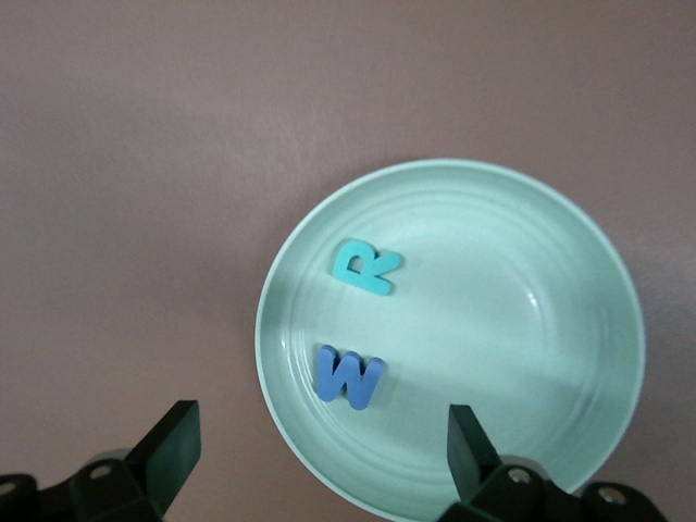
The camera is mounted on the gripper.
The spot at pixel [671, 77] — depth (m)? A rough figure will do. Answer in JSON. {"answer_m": 0.22}
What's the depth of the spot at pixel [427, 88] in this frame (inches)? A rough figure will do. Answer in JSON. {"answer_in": 9}
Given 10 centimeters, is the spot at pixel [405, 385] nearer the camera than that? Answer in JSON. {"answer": false}
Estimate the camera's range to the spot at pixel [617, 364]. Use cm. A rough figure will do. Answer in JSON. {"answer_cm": 21}
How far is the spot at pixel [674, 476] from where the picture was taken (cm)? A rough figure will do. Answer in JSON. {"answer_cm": 24}
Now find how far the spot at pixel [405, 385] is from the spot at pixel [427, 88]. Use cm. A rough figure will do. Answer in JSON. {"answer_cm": 17}
